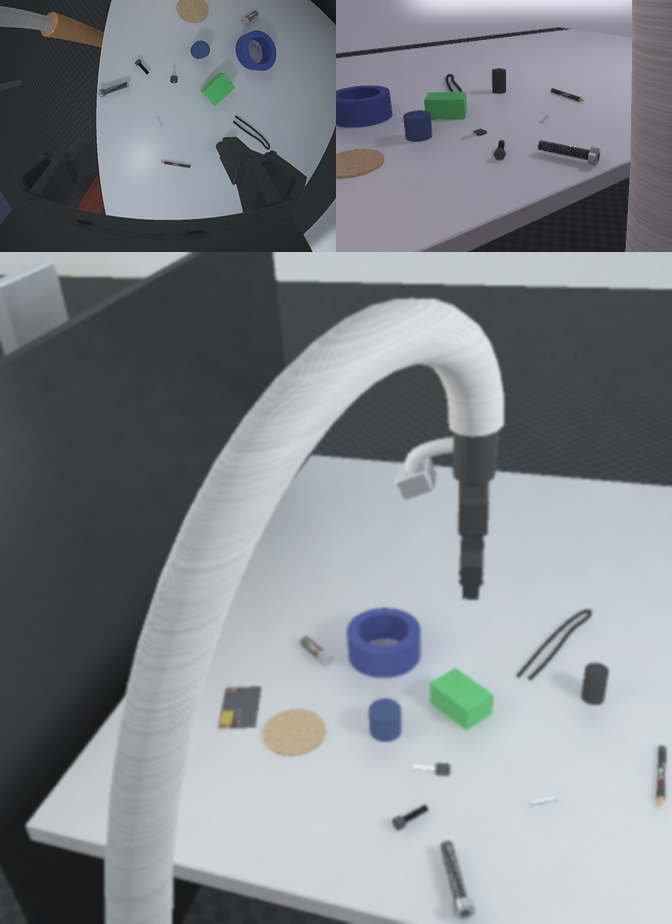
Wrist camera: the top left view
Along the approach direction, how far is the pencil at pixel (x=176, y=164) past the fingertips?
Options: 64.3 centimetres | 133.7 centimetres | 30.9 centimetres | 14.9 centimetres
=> 30.9 centimetres
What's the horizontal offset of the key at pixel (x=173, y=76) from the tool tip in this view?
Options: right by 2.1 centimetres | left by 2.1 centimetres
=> right by 2.1 centimetres
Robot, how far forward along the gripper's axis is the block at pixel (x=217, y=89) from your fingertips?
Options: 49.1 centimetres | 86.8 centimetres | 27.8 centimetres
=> 27.8 centimetres
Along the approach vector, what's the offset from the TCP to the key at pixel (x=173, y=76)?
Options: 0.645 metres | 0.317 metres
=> 0.317 metres
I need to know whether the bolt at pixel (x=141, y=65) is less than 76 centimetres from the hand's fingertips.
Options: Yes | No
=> Yes
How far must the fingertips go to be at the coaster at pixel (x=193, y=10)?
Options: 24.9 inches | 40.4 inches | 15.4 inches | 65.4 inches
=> 15.4 inches
